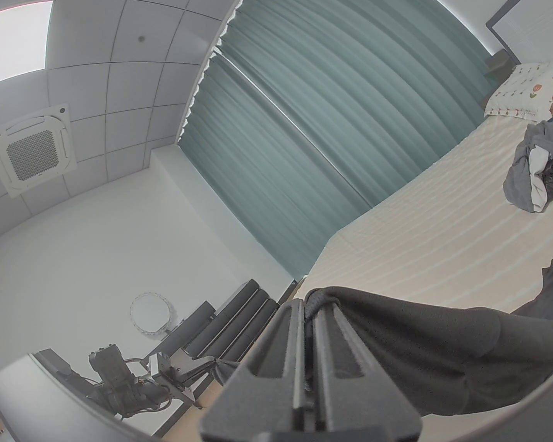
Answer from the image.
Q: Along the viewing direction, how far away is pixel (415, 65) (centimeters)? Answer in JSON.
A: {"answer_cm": 104.0}
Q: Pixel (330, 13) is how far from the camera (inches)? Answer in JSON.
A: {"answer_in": 44.6}
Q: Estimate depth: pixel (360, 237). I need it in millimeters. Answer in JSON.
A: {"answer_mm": 1208}
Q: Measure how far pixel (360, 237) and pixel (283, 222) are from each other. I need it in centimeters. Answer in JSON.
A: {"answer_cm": 142.7}
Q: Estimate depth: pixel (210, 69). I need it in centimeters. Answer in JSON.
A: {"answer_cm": 204.3}
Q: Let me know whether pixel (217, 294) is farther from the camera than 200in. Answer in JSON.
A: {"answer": false}
